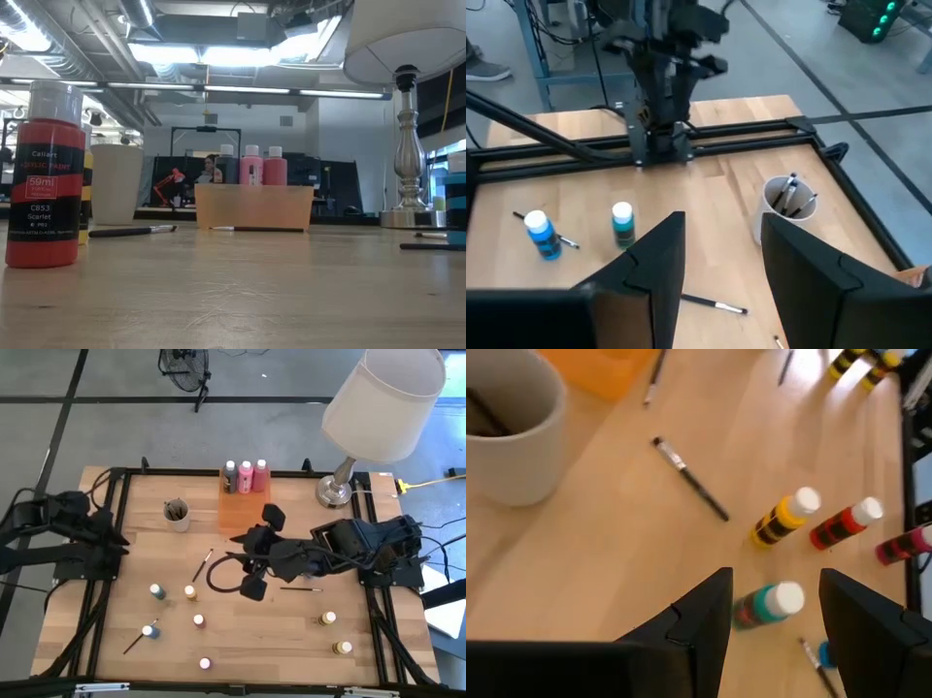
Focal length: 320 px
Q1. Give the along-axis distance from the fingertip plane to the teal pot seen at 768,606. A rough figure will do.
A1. 13cm

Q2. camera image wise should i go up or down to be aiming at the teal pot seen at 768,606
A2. down

